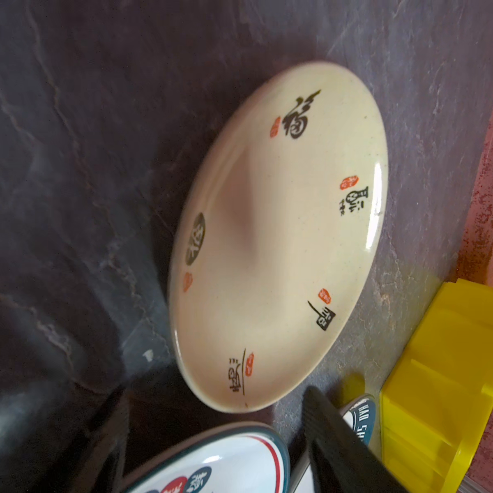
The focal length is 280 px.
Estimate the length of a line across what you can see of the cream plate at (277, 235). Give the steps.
Physical span ~ 13.9 cm
Edges: (214, 408), (340, 66)
Span in pixels = sqrt((340 - 214)**2 + (408 - 66)**2) = 364 px
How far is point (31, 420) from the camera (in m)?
0.089
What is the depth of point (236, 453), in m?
0.150
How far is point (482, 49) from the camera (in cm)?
26.8
